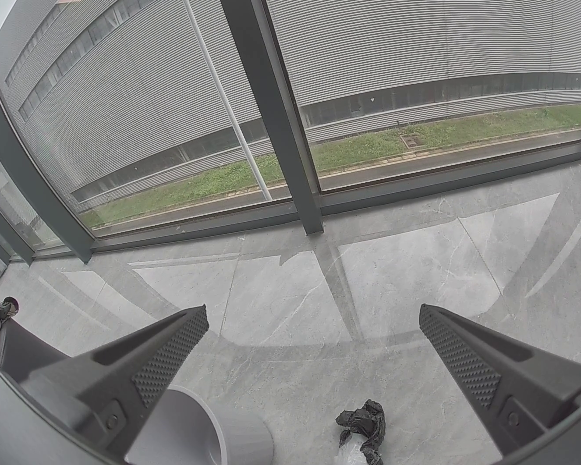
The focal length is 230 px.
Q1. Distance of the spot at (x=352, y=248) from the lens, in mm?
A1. 735 millimeters.

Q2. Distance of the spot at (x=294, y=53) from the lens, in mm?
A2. 514 millimeters.

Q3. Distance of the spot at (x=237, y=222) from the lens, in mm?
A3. 941 millimeters.

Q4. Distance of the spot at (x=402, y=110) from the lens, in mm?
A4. 605 millimeters.

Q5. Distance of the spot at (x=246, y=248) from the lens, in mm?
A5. 887 millimeters.

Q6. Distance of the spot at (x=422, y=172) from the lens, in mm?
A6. 770 millimeters.

